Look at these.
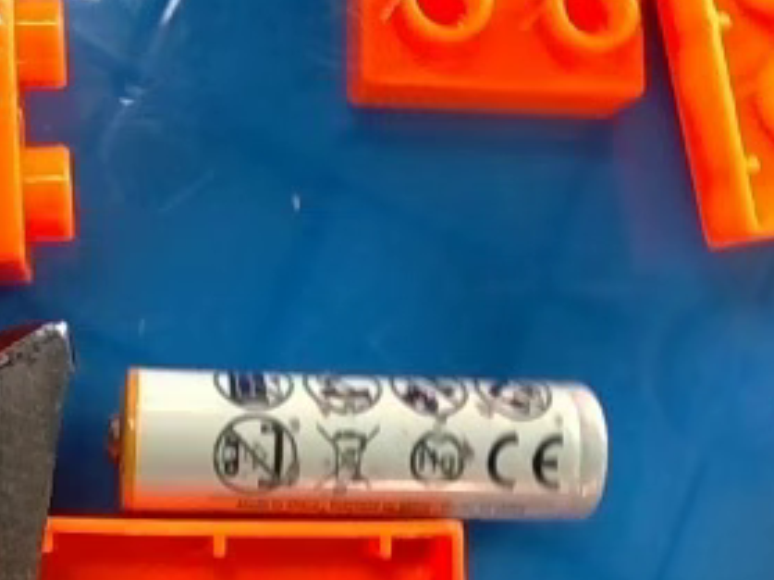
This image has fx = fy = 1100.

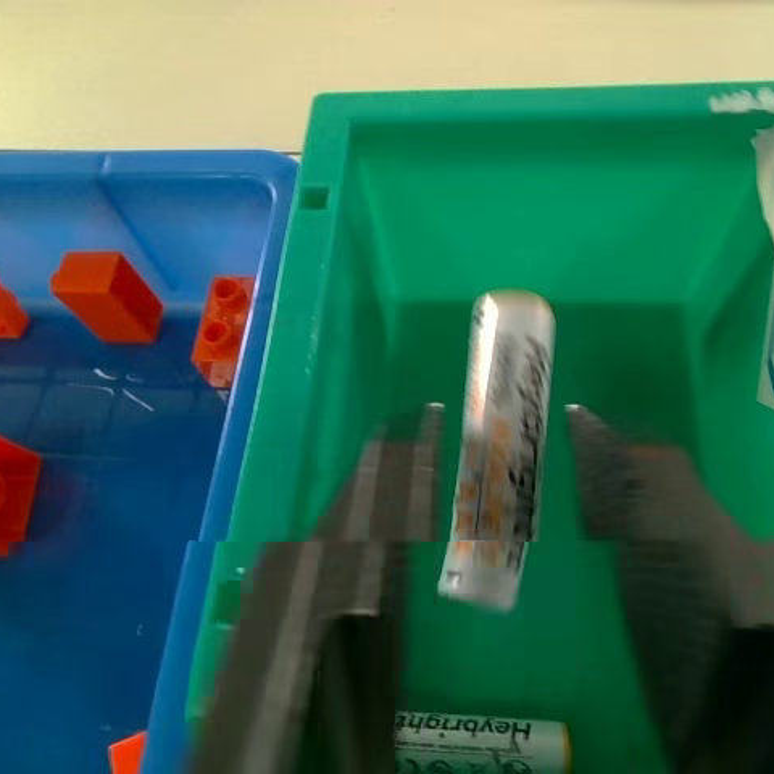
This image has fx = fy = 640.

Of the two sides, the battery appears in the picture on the right.
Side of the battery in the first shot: left.
